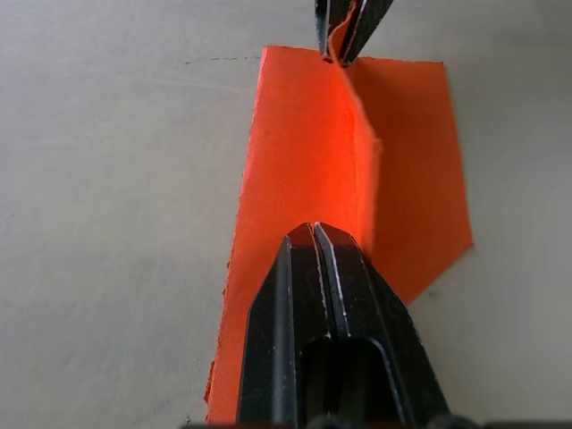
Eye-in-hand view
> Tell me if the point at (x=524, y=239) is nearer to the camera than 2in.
no
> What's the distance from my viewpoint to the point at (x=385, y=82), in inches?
Roughly 5.1in from the viewpoint.
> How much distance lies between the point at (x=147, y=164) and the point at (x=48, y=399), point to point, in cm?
The distance is about 7.2cm.
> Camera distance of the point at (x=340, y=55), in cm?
Roughly 11.3cm.
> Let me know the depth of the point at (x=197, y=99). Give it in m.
0.133m or so.
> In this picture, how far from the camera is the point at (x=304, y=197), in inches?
Maybe 4.2in.
